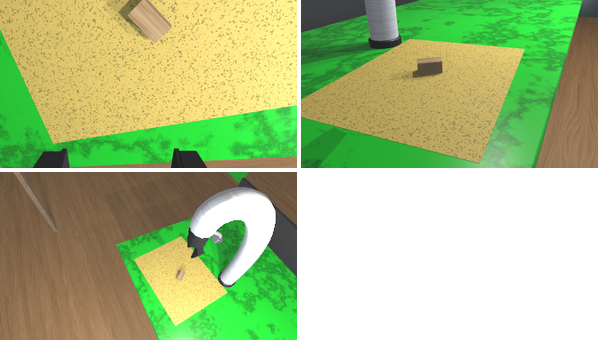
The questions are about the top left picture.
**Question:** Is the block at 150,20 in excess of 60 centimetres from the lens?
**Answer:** No

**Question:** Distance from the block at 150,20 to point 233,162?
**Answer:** About 125.5 centimetres

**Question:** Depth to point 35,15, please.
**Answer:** About 34.9 centimetres

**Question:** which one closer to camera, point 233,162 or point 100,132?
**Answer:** Point 100,132

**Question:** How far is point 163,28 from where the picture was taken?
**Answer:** About 32.1 centimetres

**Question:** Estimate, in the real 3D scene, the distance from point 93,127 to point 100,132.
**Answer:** About 1.3 centimetres

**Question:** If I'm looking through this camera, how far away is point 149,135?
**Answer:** About 41.9 centimetres

